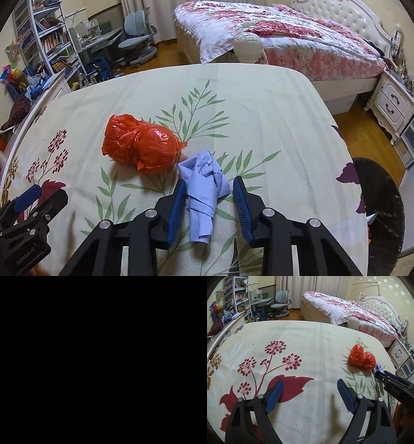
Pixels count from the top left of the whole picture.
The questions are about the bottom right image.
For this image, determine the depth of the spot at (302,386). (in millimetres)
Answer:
128 millimetres
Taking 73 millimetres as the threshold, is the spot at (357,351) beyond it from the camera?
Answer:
Yes
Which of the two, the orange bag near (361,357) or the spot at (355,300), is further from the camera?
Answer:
The spot at (355,300)
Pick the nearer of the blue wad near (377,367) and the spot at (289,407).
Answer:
The spot at (289,407)
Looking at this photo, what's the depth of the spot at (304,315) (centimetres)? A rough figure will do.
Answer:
173 centimetres
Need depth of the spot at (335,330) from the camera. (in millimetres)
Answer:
269 millimetres
